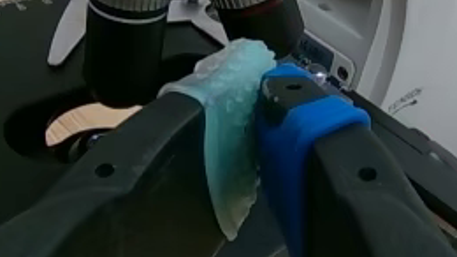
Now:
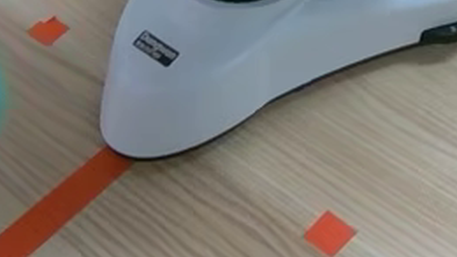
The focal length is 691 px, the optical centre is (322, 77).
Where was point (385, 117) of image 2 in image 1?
out of view
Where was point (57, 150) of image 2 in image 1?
out of view
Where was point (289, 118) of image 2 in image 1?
out of view
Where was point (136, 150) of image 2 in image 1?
out of view
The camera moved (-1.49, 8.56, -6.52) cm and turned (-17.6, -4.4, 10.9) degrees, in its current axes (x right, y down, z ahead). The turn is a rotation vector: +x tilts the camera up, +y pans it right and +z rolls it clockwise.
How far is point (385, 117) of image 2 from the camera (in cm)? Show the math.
Same point in image 1: out of view, so can't triangulate
Depth by eye ~ 39.5 cm
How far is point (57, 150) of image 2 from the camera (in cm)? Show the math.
Same point in image 1: out of view, so can't triangulate
Depth by eye ~ 36.6 cm
